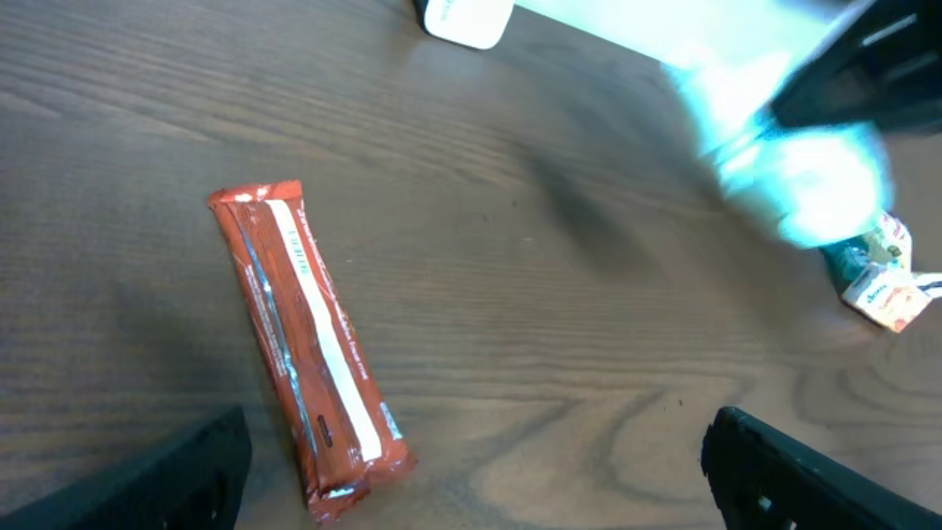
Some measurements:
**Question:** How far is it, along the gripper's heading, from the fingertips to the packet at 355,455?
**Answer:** 8.1 centimetres.

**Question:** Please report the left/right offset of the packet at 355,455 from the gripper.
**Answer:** Left 5.1 centimetres.

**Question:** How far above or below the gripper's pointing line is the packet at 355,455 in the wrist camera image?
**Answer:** Down 9.5 centimetres.

